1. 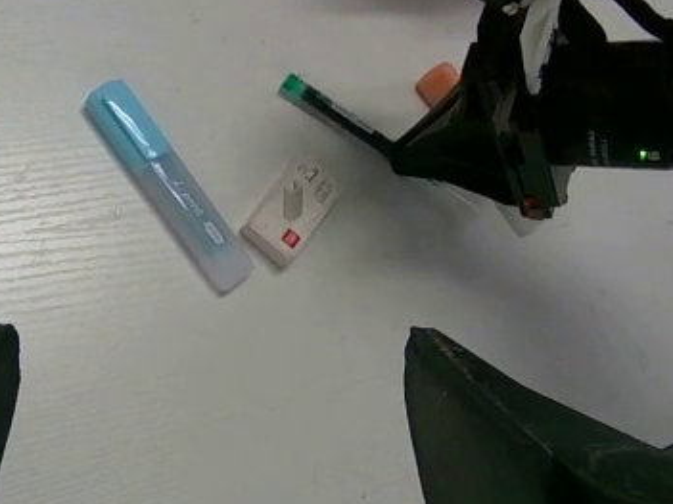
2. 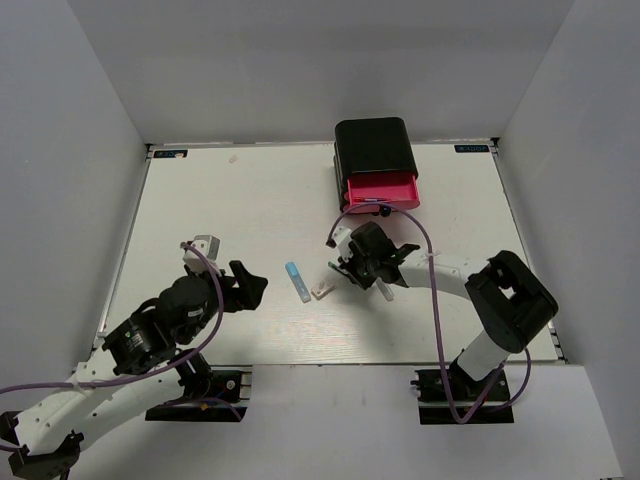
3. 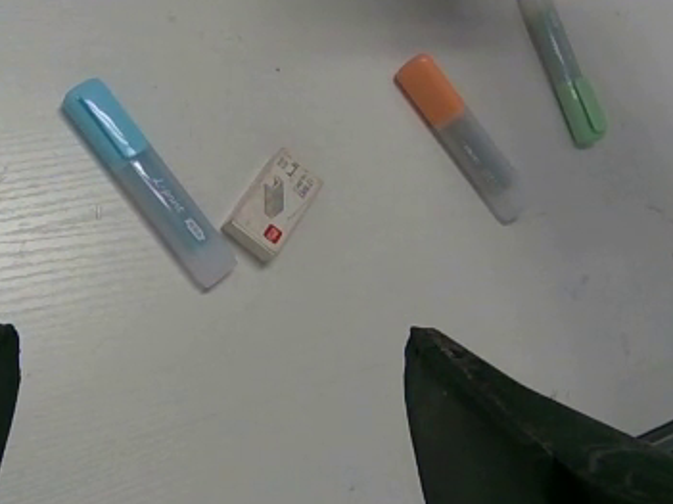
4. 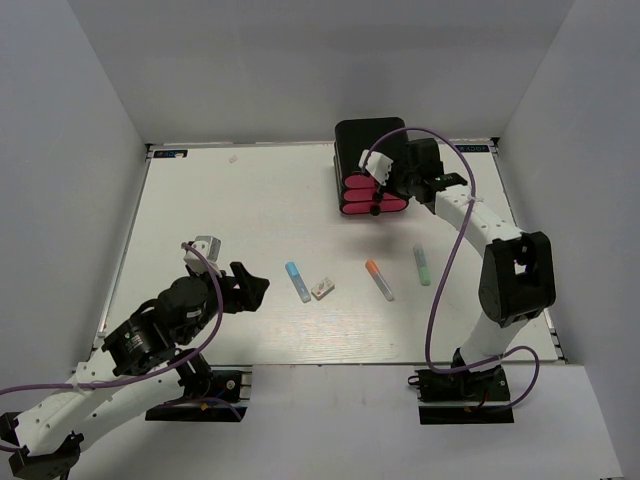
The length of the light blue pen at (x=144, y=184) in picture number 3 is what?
Looks like 11.9 centimetres.
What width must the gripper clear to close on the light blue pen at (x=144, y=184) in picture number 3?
Somewhere near 2.5 centimetres.
